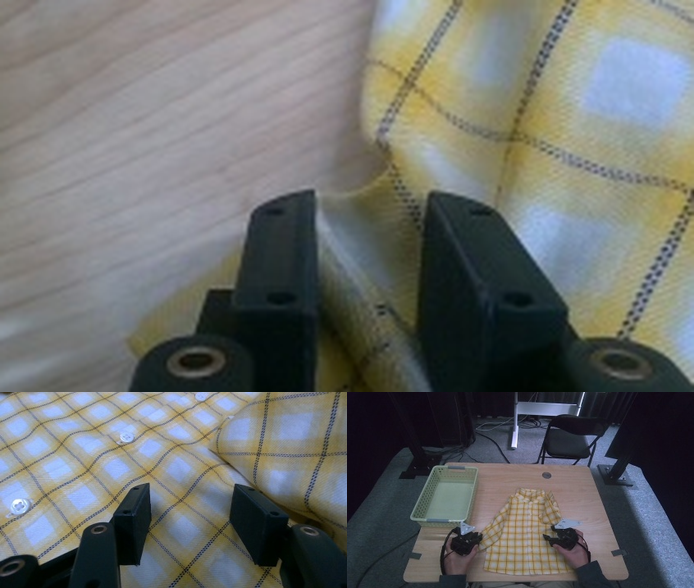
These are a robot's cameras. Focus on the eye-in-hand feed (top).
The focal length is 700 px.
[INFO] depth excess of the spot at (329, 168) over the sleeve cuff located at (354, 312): 3cm
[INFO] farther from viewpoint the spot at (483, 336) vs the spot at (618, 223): The spot at (618, 223)
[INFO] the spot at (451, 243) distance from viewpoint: 9cm
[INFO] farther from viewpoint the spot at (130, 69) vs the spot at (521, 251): The spot at (130, 69)
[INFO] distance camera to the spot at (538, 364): 8cm
